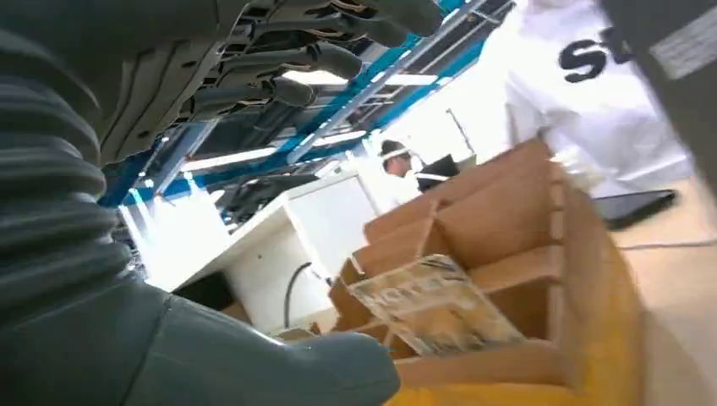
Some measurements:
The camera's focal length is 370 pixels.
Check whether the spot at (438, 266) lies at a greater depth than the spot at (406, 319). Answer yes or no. No
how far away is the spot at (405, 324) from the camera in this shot It's about 0.175 m away.
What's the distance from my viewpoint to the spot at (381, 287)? Roughly 0.166 m from the viewpoint.
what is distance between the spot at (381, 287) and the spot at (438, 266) Approximately 0.033 m.
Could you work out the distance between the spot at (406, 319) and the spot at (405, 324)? That's roughly 0.004 m.
